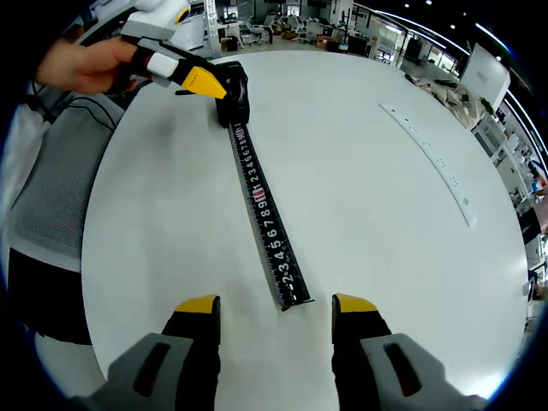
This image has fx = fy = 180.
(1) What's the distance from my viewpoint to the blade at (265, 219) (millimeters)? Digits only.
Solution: 157
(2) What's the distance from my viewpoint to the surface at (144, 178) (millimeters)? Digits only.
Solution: 190
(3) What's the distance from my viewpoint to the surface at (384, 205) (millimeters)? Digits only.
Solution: 178
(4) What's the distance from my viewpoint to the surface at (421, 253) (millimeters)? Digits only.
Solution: 152
